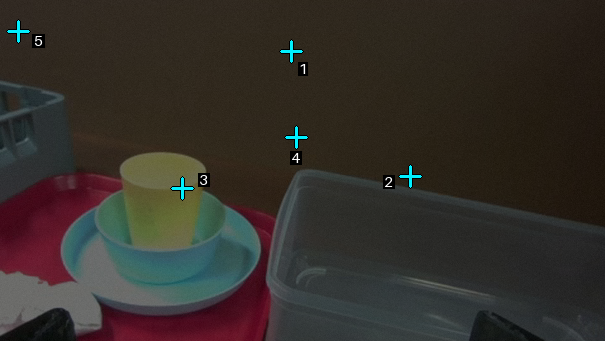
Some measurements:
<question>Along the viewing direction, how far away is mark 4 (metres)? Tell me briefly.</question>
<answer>Maybe 0.615 meters.</answer>
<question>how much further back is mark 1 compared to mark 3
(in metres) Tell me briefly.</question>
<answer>by 0.228 meters</answer>
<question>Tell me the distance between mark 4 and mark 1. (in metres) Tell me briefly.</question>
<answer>~0.124 meters</answer>
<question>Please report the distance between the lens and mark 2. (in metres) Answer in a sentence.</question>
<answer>The depth is 0.620 meters.</answer>
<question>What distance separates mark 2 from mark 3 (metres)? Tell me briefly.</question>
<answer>About 0.382 meters, straight-line.</answer>
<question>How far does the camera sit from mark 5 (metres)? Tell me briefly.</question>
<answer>0.596 meters.</answer>
